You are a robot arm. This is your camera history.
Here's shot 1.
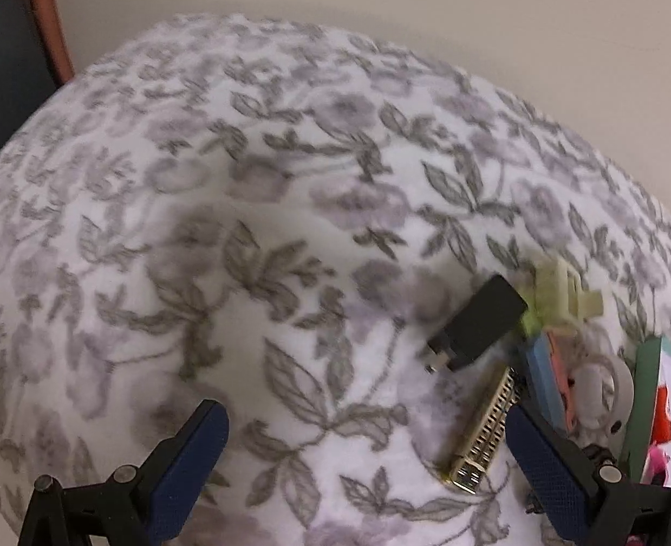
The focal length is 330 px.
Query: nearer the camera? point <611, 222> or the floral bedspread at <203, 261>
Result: the floral bedspread at <203, 261>
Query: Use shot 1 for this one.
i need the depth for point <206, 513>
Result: about 14.4 centimeters
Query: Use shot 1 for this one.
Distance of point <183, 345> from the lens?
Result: about 19.0 centimeters
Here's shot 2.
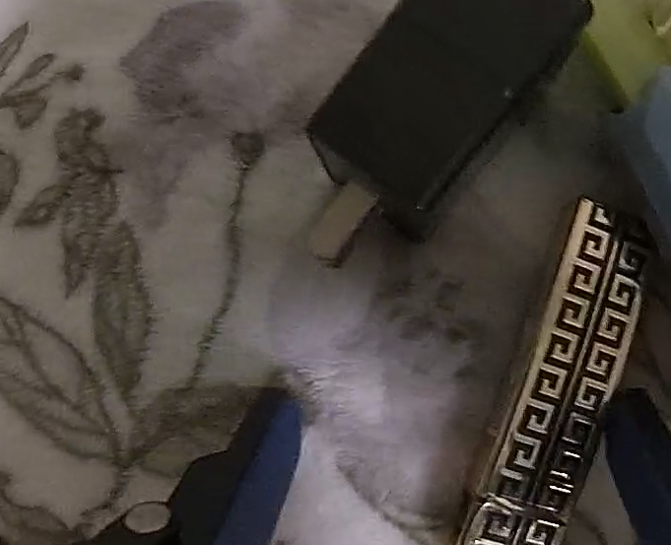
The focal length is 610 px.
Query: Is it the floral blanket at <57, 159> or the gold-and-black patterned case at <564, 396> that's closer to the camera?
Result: the gold-and-black patterned case
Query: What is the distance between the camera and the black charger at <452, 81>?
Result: about 9.5 centimeters
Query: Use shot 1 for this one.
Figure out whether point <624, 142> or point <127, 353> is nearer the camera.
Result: point <127, 353>
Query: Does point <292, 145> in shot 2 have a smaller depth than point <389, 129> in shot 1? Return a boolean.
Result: true
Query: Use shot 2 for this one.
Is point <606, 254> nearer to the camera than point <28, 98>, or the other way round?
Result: point <606, 254>
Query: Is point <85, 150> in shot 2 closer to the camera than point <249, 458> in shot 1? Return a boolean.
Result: true
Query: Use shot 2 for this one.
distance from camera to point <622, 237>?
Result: about 11.1 centimeters
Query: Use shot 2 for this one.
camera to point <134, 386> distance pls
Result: about 13.1 centimeters
